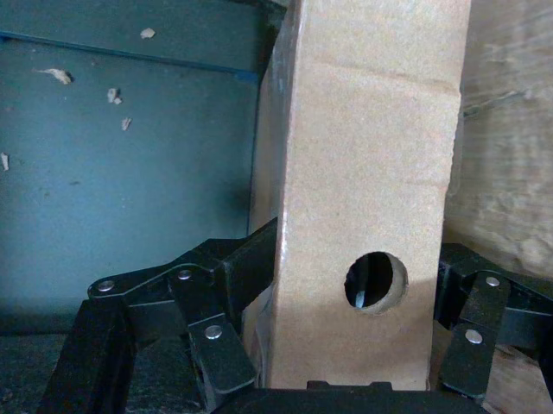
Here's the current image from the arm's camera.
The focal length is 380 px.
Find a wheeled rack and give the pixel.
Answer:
wheeled rack not visible
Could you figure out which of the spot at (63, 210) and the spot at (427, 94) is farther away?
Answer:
the spot at (63, 210)
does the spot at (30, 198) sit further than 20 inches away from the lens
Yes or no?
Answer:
no
